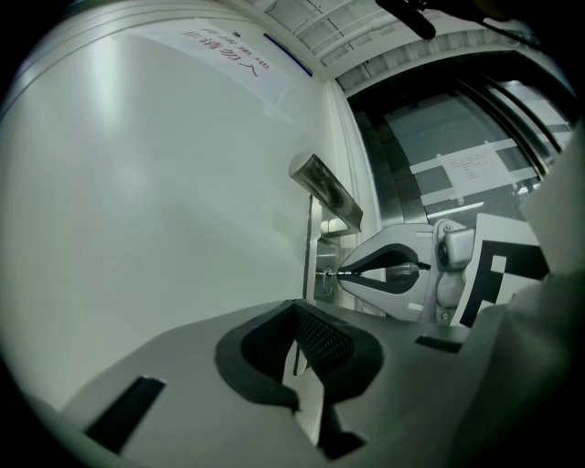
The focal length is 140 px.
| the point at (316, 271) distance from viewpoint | 16.6 cm |
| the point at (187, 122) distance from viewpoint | 9.1 cm |
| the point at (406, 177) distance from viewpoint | 51.2 cm |
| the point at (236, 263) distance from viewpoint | 11.2 cm |
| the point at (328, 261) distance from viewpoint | 18.5 cm |
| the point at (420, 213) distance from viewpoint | 44.4 cm |
